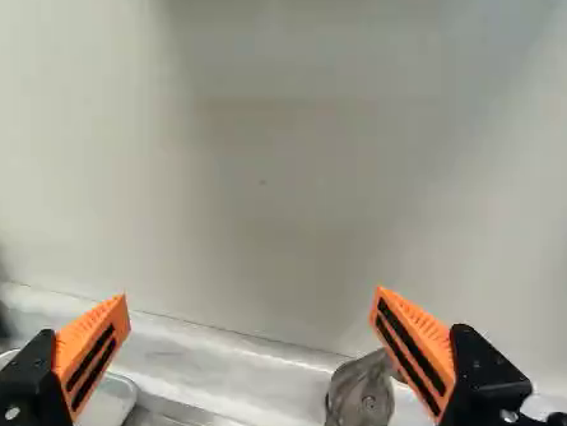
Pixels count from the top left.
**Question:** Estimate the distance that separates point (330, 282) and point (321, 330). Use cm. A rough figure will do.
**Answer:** 7 cm

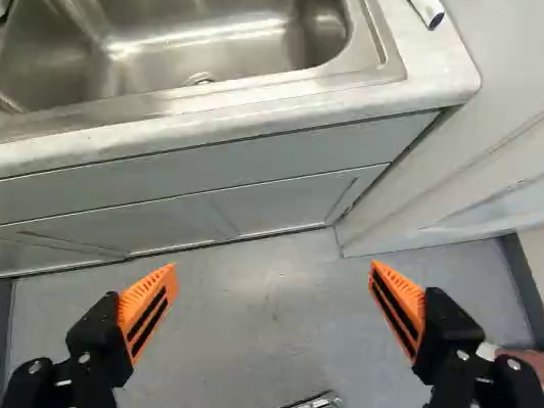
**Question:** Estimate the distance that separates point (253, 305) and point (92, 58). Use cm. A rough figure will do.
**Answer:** 97 cm

